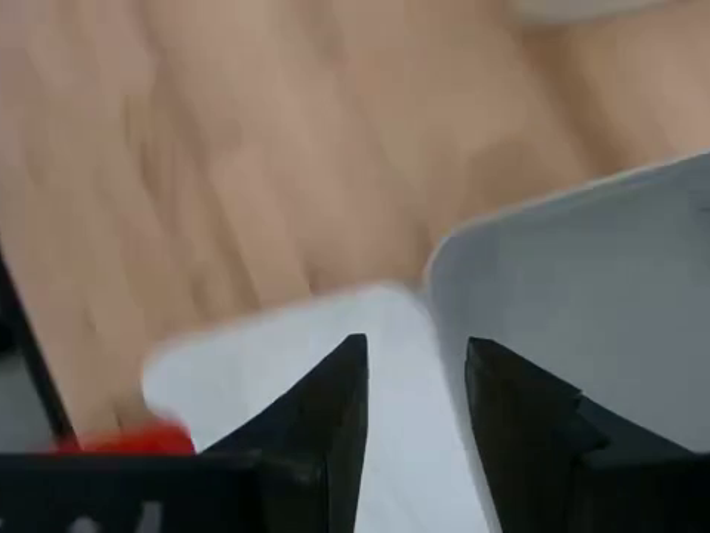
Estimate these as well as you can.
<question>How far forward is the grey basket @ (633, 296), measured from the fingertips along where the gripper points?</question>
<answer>Around 7.2 in</answer>
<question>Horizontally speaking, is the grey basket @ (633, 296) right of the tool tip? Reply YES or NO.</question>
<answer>YES</answer>
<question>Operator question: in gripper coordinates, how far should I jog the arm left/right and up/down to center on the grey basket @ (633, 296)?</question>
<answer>6.0 in to the right, then 2.6 in down</answer>
